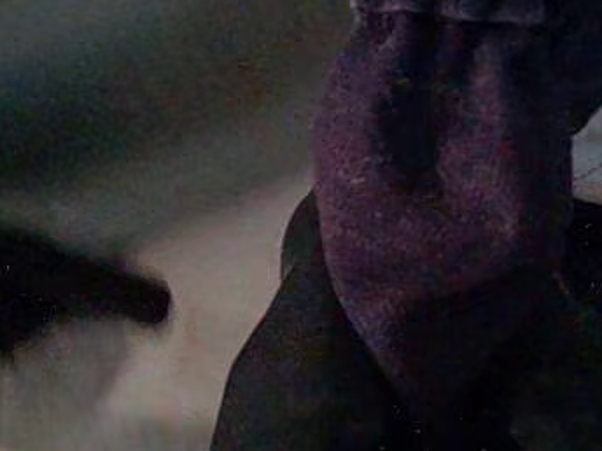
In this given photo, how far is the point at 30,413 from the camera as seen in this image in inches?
36.99

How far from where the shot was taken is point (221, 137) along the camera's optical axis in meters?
0.671

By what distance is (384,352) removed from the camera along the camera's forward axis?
0.061 m

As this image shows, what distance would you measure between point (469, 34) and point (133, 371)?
898 mm

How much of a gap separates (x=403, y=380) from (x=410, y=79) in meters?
0.026

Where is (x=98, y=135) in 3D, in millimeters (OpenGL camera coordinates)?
(-178, 80, -634)

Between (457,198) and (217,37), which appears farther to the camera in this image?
(217,37)

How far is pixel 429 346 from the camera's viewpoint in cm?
6.0

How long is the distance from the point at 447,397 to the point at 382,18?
3.4 cm

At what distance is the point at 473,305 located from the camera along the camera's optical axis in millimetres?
59

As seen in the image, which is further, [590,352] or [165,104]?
[165,104]

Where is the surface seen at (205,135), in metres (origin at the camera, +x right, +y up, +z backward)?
(-0.088, 0.084, -0.660)

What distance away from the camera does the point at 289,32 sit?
0.583m

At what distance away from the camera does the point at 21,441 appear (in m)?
0.927

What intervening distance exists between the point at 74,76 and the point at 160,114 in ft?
0.251

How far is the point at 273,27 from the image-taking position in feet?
1.893

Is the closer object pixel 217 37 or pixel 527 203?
pixel 527 203

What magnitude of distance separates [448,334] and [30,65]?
23.82 inches

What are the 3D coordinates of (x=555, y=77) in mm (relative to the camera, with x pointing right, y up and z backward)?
(22, 13, -59)

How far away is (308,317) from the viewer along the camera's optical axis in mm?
63

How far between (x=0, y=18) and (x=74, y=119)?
10.3cm
